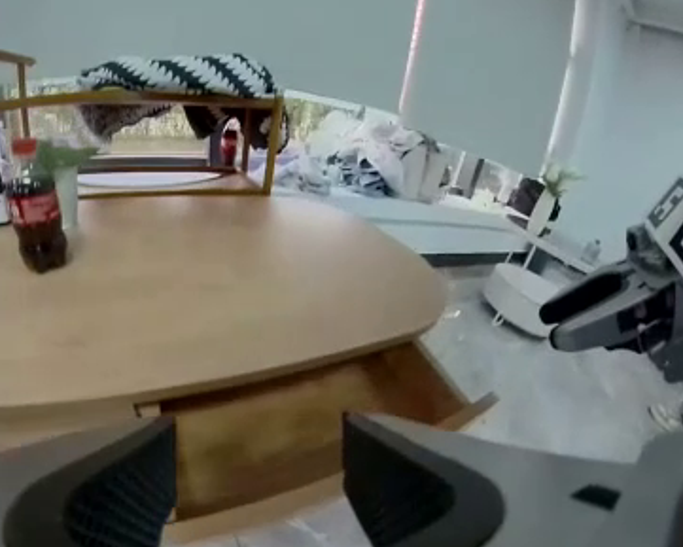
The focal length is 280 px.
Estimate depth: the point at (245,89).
Approximately 51.7 cm.

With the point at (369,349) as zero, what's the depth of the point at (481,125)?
Approximately 131.2 cm.

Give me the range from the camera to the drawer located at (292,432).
Approximately 30.1 cm.

